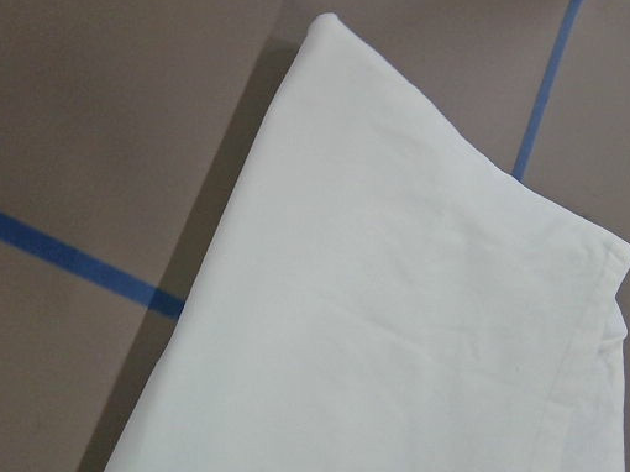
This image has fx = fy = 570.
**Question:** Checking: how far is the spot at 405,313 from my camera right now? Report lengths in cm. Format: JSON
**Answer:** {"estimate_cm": 32.3}

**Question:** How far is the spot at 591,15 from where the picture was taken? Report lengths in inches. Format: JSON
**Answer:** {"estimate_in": 17.3}

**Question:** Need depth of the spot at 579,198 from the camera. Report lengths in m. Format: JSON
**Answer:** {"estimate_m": 0.417}

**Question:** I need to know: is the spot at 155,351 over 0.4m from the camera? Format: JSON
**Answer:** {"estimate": false}

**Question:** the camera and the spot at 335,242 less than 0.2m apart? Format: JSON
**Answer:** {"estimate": false}

